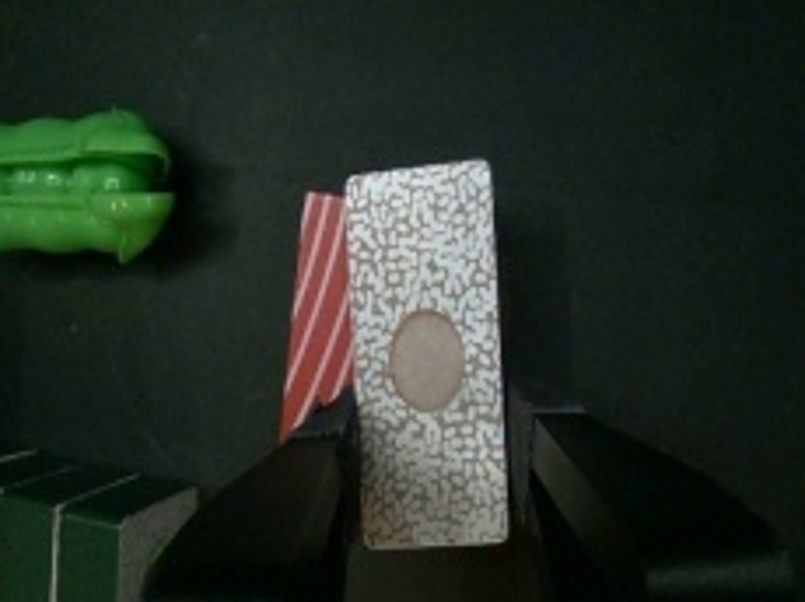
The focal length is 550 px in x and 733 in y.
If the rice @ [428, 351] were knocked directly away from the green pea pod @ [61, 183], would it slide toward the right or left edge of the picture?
right
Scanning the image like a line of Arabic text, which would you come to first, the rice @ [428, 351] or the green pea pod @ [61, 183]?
the rice
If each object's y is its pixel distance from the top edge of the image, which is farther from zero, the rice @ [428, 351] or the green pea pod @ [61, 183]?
the rice
